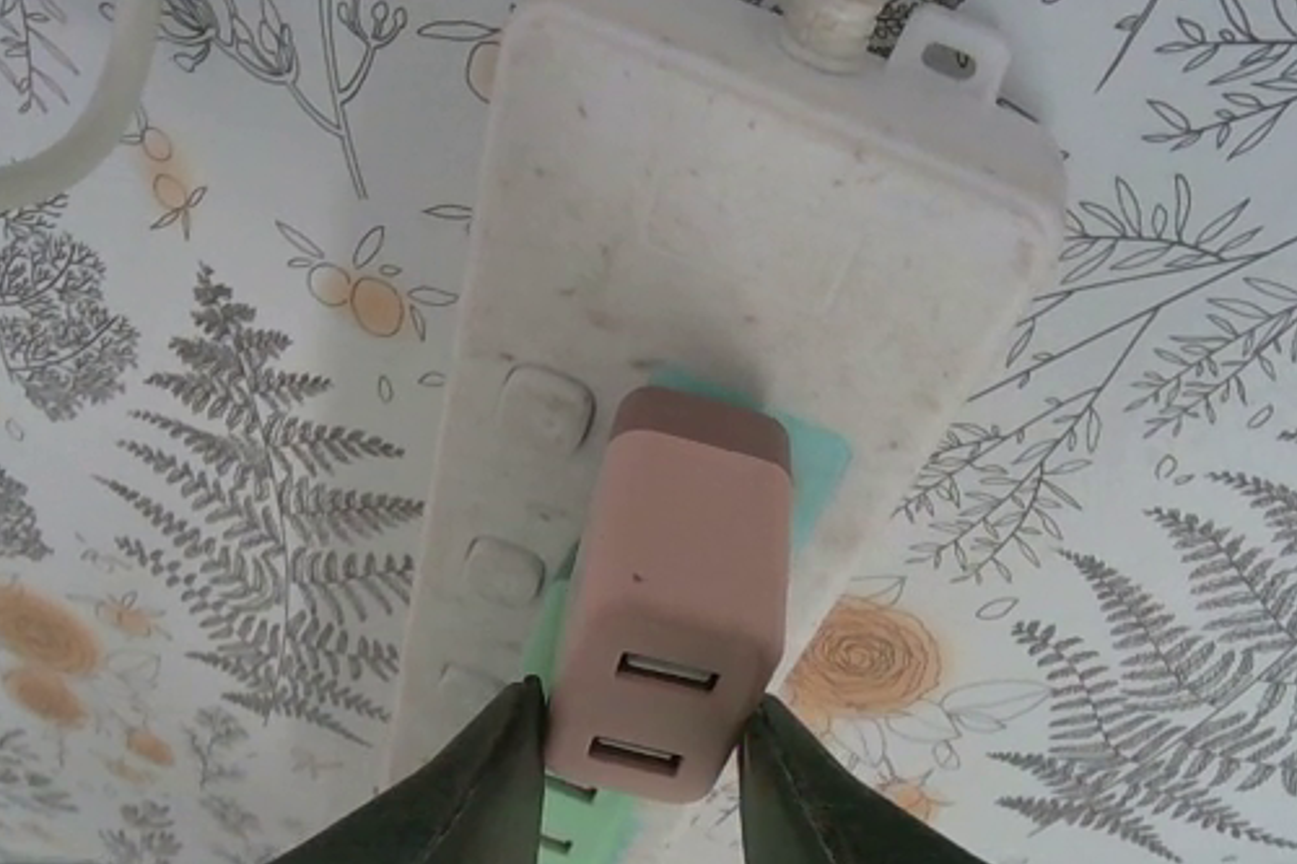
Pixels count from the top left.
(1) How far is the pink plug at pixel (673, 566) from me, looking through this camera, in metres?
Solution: 0.131 metres
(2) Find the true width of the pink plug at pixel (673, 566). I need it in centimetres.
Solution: 2.8 centimetres
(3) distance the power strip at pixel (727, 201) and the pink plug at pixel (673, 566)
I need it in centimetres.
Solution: 5.0 centimetres
